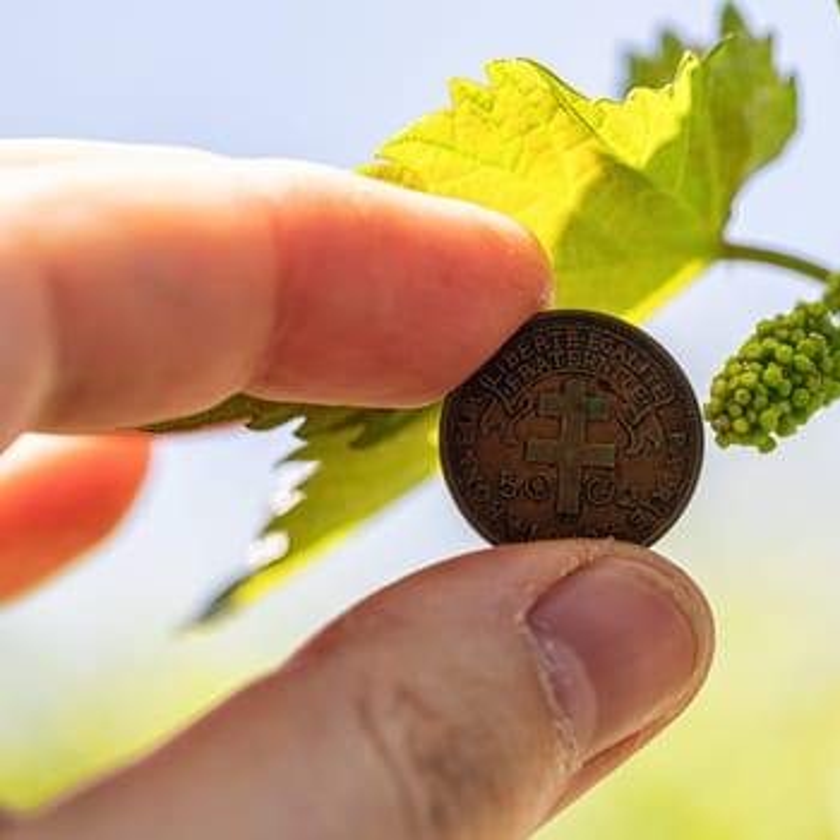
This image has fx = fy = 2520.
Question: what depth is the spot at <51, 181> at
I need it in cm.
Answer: 17.8 centimetres.

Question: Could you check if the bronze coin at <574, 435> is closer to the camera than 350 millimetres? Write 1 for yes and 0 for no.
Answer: 1

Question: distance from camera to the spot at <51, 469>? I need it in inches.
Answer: 9.6 inches.

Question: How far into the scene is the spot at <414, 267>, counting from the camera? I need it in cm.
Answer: 20.0 centimetres.

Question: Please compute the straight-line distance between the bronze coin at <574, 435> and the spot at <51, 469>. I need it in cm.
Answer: 7.2 centimetres.

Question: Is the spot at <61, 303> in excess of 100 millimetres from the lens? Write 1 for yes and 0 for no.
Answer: 1

